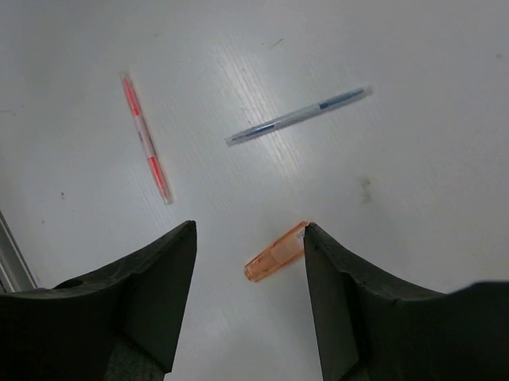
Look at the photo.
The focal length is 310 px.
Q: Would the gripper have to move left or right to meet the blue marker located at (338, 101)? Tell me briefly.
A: Right, I think.
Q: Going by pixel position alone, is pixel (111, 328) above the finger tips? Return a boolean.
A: False.
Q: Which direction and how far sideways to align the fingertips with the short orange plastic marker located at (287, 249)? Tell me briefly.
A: Maybe 3.1 centimetres to the right.
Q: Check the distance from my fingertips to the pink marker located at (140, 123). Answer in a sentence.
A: It's 24.5 centimetres.
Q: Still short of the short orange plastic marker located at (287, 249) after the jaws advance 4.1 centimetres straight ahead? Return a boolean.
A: True
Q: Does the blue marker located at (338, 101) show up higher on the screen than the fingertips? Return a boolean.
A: True.
